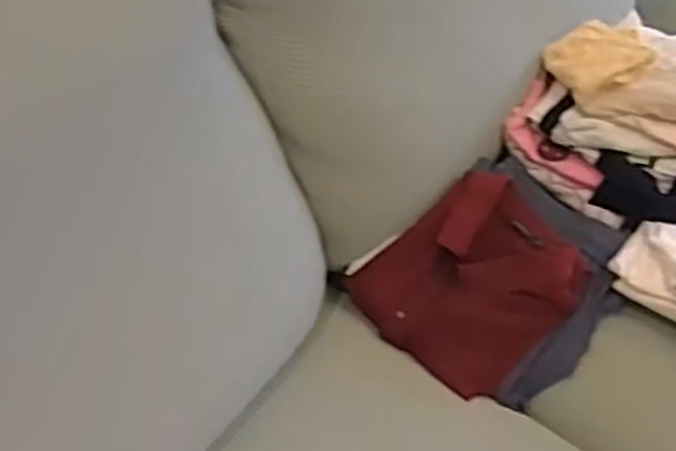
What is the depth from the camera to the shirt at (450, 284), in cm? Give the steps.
Edges: (392, 346), (532, 211)
Physical size across the line of sight ≈ 24.0 cm
Size in pixels = sqrt((532 - 392)^2 + (346 - 211)^2) = 194 px
Focal length ≈ 820 px
Depth = focal length * physical size / size in pixels = 820 * 24.0 / 194 = 101.4 cm
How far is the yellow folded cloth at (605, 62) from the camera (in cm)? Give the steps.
Edges: (559, 82), (638, 30)
Physical size across the line of sight ≈ 12.5 cm
Size in pixels = sqrt((638 - 559)^2 + (82 - 30)^2) = 95 px
Depth = focal length * physical size / size in pixels = 820 * 12.5 / 95 = 107.9 cm
